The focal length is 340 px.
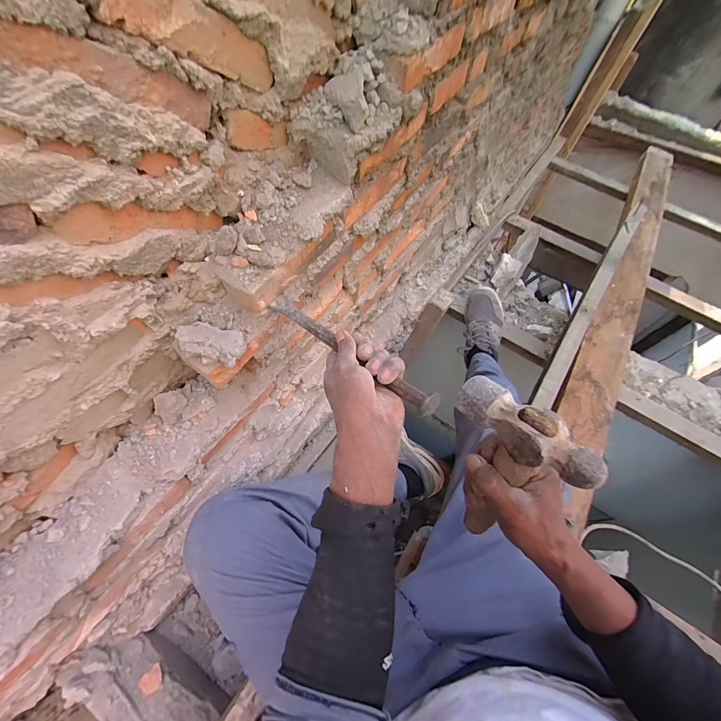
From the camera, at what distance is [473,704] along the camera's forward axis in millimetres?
331

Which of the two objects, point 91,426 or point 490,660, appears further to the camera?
point 91,426

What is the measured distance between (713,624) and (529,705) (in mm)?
765

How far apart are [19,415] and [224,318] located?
0.23 m

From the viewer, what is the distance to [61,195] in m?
0.29

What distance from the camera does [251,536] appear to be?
0.48 m

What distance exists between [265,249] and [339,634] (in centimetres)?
41.5

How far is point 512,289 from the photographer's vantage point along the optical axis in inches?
44.76

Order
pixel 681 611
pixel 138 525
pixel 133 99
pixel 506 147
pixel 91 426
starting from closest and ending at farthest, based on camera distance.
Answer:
pixel 133 99
pixel 91 426
pixel 138 525
pixel 681 611
pixel 506 147

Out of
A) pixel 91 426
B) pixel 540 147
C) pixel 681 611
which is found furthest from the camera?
pixel 540 147

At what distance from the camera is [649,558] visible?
79.5cm

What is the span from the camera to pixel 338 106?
0.44m

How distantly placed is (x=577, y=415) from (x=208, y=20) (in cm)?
87.6

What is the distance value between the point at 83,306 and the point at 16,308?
52 millimetres

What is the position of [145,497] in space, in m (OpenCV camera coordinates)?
(-0.306, 0.195, 0.483)

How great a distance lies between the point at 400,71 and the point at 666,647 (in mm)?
681

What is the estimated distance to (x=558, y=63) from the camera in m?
1.01

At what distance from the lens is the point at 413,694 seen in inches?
15.13

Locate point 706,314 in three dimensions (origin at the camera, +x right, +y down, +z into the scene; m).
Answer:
(1.102, -0.148, 1.082)

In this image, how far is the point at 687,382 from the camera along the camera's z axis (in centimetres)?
99.4

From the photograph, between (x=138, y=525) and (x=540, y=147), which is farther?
(x=540, y=147)

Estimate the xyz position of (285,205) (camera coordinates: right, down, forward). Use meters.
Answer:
(-0.102, -0.210, 0.462)

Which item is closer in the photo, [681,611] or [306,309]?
[306,309]
